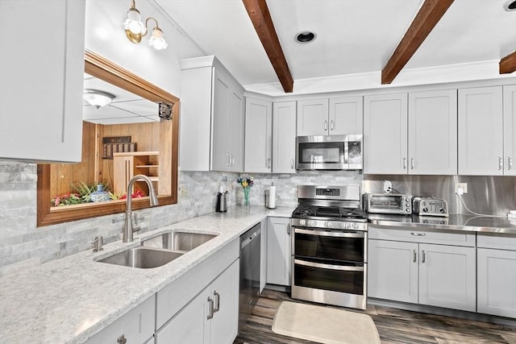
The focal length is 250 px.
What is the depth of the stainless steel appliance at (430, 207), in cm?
263.9
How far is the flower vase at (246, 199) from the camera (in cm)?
343.9
